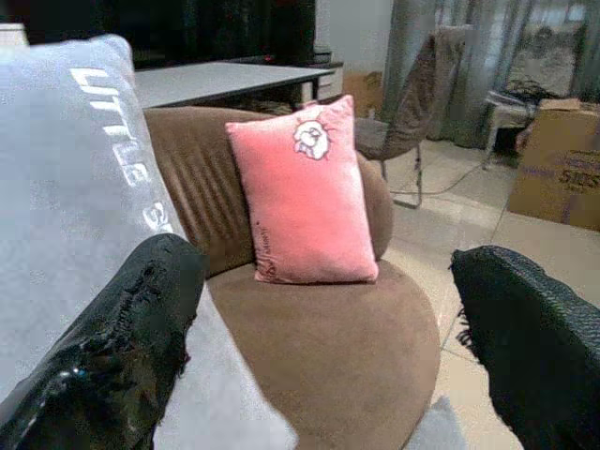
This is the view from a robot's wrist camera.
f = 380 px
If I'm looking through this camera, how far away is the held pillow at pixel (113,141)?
Approximately 26.2 centimeters
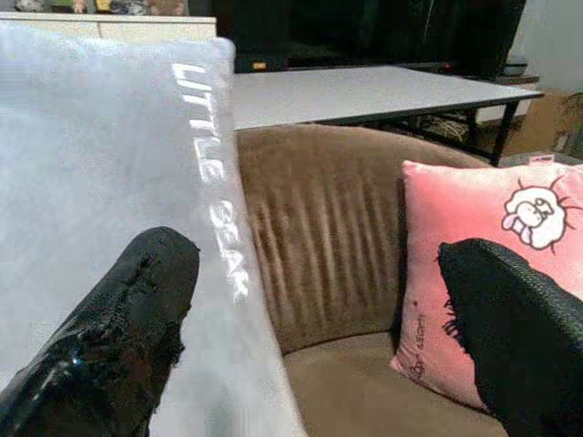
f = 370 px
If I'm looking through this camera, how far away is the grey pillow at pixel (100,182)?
Approximately 23.7 centimeters
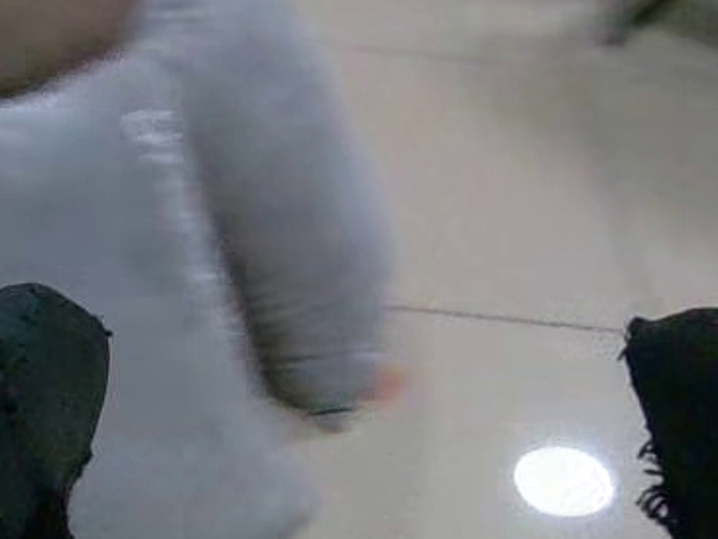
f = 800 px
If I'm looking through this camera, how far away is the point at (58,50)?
Approximately 51.1 centimeters
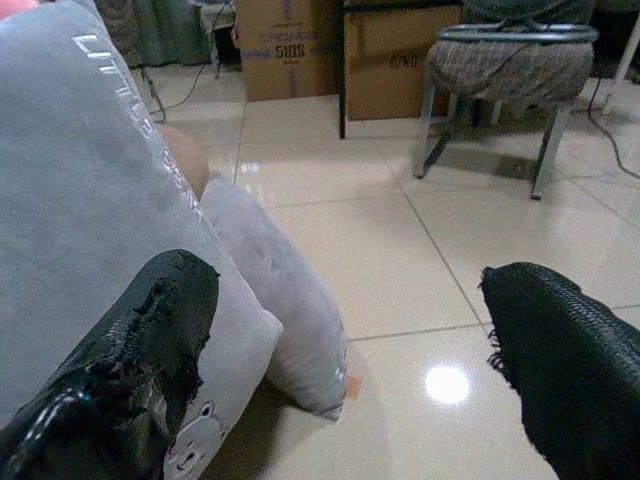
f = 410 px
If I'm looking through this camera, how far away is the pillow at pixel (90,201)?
Approximately 26.2 centimeters
